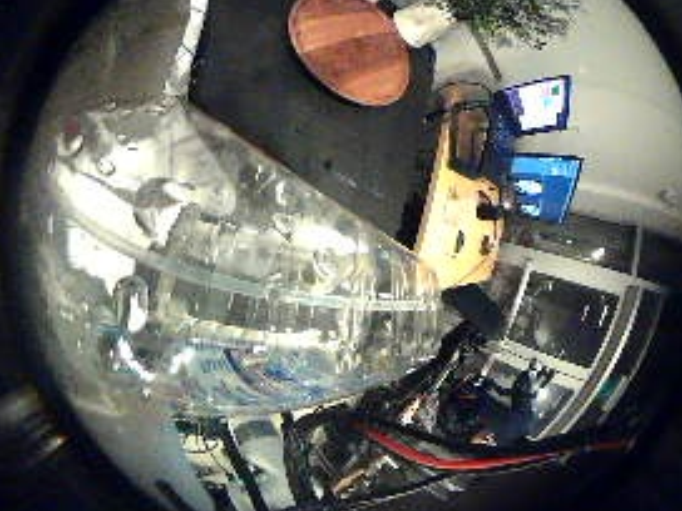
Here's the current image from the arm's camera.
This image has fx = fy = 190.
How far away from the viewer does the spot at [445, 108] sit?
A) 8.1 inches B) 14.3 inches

B) 14.3 inches

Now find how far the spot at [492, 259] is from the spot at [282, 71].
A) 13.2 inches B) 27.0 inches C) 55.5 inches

C) 55.5 inches

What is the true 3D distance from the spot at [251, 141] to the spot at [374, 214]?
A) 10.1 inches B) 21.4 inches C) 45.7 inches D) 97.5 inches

A) 10.1 inches

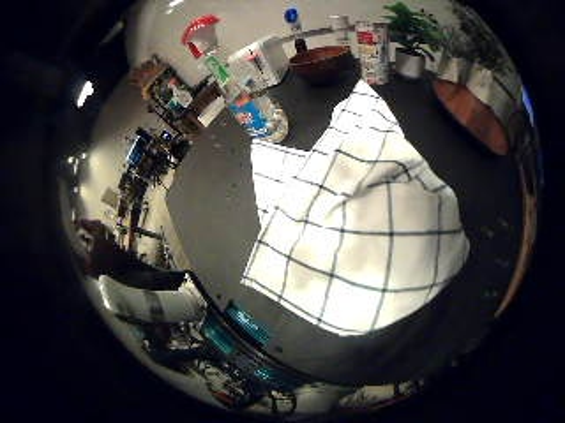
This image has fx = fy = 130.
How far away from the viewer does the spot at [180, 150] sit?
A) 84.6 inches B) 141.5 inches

A) 84.6 inches

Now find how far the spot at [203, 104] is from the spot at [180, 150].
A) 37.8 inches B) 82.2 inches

B) 82.2 inches

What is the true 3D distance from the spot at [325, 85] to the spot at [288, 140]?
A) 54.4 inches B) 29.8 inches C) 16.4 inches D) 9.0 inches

D) 9.0 inches

